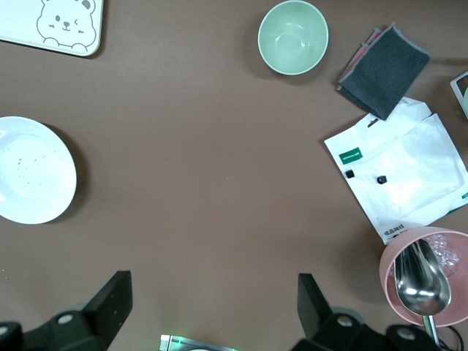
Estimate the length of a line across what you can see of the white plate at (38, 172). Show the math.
Real span ≈ 20.9 cm
Edges: (38, 123), (38, 223)
Span in pixels = 223 − 123 = 100 px
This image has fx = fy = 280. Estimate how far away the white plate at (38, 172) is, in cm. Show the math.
Depth = focal length × real span / span in pixels = 280 × 20.9 / 100 = 58.5 cm
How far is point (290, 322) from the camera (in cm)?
65.2
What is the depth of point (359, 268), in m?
0.619
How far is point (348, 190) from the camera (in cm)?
58.5
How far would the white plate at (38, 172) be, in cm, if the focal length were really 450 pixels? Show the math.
Depth = focal length × real span / span in pixels = 450 × 20.9 / 100 = 94.0 cm
